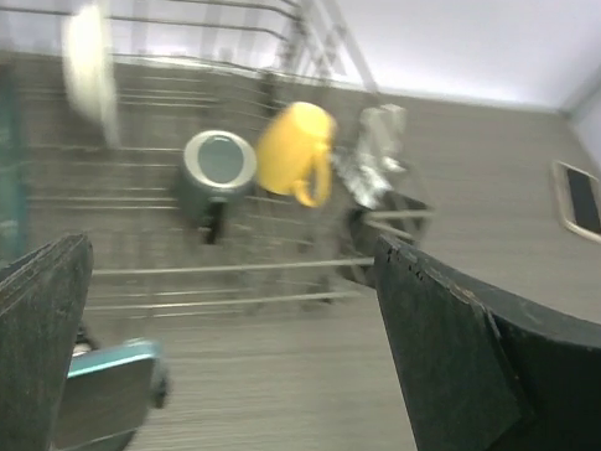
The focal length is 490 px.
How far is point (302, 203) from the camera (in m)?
0.627
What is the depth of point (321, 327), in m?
0.583
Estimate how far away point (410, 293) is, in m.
0.117
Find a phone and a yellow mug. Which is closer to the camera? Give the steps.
Phone: at (579, 193), depth ≈ 83.1 cm
Yellow mug: at (293, 150), depth ≈ 58.1 cm
Comparison: 58.1 < 83.1
Closer to the camera: yellow mug
